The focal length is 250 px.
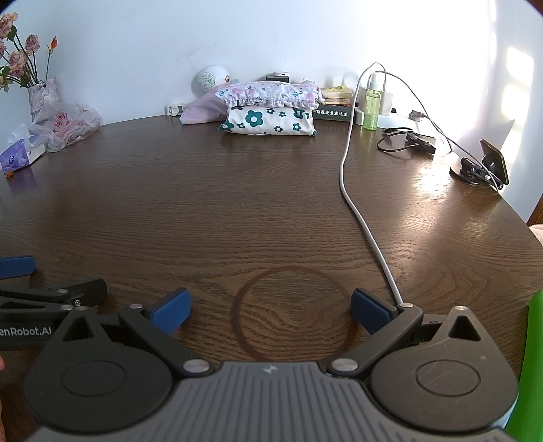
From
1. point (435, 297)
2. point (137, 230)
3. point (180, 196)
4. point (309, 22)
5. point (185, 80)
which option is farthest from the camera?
point (185, 80)

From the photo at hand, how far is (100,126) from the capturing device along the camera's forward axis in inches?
25.24

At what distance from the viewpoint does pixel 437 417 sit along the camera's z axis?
3.3cm

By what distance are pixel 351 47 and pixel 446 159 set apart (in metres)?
0.362

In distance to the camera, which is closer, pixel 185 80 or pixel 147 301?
pixel 147 301

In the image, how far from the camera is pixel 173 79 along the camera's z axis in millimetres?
579

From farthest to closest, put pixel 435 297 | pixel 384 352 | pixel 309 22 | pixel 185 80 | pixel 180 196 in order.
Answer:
pixel 185 80 → pixel 309 22 → pixel 180 196 → pixel 435 297 → pixel 384 352

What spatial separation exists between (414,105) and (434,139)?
0.134 meters

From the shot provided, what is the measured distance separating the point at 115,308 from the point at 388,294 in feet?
0.625

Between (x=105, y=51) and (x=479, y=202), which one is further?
(x=105, y=51)

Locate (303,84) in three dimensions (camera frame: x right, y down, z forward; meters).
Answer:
(0.055, -0.260, 0.399)

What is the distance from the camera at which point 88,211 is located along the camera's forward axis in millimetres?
246

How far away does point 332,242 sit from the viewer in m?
0.204

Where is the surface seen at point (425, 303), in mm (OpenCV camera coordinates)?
(108, 52, 151)

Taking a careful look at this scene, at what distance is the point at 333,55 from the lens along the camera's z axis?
1.680 feet

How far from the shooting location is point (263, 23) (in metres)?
0.477

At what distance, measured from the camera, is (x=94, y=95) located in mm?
593

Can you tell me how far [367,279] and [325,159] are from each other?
21.8 cm

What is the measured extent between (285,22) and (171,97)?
37.3 centimetres

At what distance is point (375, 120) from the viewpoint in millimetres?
474

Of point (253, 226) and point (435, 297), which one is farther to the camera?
point (253, 226)

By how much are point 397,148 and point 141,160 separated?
1.425ft

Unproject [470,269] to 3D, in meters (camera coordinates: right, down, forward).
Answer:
(0.175, 0.035, 0.172)
